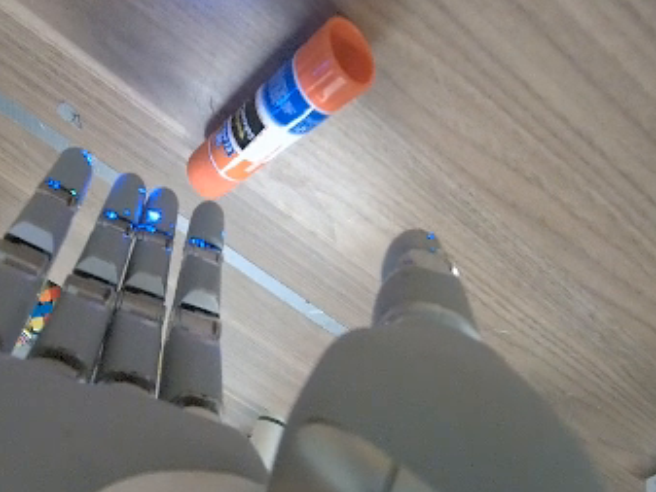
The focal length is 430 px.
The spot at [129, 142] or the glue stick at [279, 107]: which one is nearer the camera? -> the glue stick at [279, 107]
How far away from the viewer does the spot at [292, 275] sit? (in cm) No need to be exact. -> 32 cm
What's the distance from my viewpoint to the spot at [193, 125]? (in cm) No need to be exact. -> 23 cm
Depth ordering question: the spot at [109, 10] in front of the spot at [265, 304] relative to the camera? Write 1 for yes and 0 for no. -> 1
